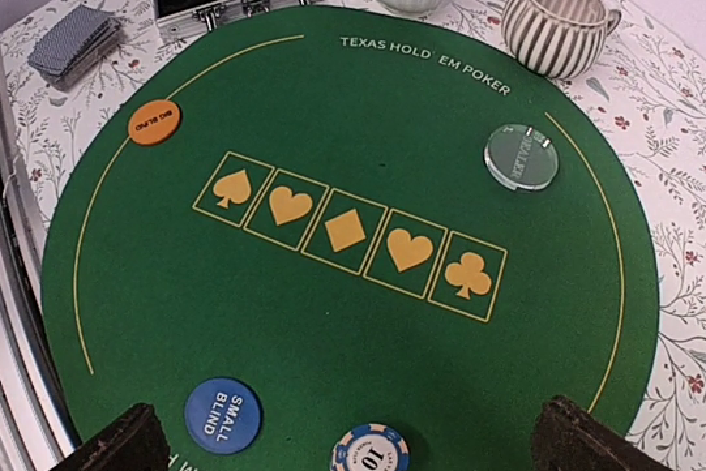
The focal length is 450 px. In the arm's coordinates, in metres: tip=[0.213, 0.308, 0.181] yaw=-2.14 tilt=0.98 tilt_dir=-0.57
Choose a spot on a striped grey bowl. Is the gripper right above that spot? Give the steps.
Striped grey bowl: pixel (557, 24)
Going straight down, the gripper lands at: (351, 438)
Offset right in the picture ≈ 0.181 m
Offset up in the picture ≈ 0.287 m
Picture right, in the arm's axes = (cos(yaw), sin(yaw)) = (cos(-2.14), sin(-2.14)) = (-0.539, -0.842)
Picture up, in the arm's axes = (-sin(yaw), cos(yaw)) = (0.842, -0.539)
Move = offset right · picture right + offset up · picture up = 0.181 · (-0.539, -0.842) + 0.287 · (0.842, -0.539) = (0.144, -0.307) m
Target = tip + move = (0.213, 0.308) + (0.144, -0.307) = (0.357, 0.001) m
Distance to move = √(0.144² + (-0.307)²) = 0.339 m
Lined up (within 0.02 m)? 0.339 ≥ 0.02, so no
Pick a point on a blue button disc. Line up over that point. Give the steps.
Blue button disc: pixel (221, 409)
Going straight down, the gripper lands at: (351, 438)
Offset right in the picture ≈ -0.079 m
Offset up in the picture ≈ 0.017 m
Picture right, in the arm's axes = (cos(yaw), sin(yaw)) = (cos(-2.14), sin(-2.14)) = (-0.539, -0.842)
Picture up, in the arm's axes = (-sin(yaw), cos(yaw)) = (0.842, -0.539)
Move = offset right · picture right + offset up · picture up = -0.079 · (-0.539, -0.842) + 0.017 · (0.842, -0.539) = (0.057, 0.057) m
Target = tip + move = (0.213, 0.308) + (0.057, 0.057) = (0.270, 0.365) m
Distance to move = √(0.057² + 0.057²) = 0.081 m
Lined up before the move (within 0.02 m)? 0.081 ≥ 0.02, so no
